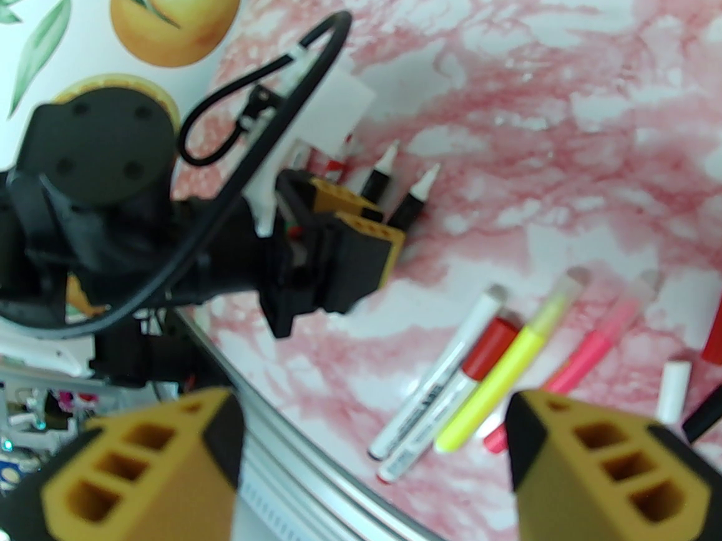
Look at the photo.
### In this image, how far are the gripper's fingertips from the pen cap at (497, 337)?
0.148 metres

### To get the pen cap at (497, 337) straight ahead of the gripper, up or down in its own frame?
down

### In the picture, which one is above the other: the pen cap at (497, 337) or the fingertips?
the pen cap at (497, 337)

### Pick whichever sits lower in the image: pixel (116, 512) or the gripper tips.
pixel (116, 512)

